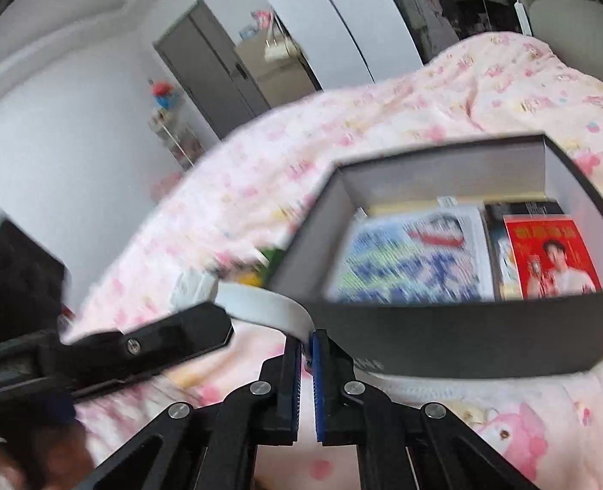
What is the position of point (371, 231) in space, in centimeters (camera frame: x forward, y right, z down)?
(30.8, 8.4, -1.6)

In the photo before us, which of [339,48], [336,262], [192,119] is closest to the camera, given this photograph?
[336,262]

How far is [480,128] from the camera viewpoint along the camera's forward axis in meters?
0.38

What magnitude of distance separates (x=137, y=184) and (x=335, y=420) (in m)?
2.59

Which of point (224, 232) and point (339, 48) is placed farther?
point (339, 48)

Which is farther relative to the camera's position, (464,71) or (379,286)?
(464,71)

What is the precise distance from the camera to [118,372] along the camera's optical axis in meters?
0.07

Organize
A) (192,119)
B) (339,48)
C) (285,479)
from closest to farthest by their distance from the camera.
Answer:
(285,479), (339,48), (192,119)

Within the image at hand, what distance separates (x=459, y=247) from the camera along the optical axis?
22.5 cm

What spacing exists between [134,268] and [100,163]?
5.886 feet

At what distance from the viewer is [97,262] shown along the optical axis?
169.5 centimetres

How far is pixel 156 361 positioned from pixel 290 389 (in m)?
0.05

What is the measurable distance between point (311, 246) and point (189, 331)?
0.650 feet

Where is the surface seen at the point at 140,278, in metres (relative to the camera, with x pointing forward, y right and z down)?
(0.636, -0.450, 0.084)

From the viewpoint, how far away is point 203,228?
2.201ft

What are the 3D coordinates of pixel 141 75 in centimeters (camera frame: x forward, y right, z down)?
(200.9, -170.5, -186.3)

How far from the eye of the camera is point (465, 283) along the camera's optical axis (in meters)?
0.20

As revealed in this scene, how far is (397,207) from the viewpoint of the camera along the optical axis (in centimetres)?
35.0

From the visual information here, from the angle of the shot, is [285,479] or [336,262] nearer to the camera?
[285,479]

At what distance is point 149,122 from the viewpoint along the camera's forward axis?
214.5 cm

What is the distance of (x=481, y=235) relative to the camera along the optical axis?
22.1 cm

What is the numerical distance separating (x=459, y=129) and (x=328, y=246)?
1.257ft

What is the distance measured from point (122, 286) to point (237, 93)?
7.915 ft
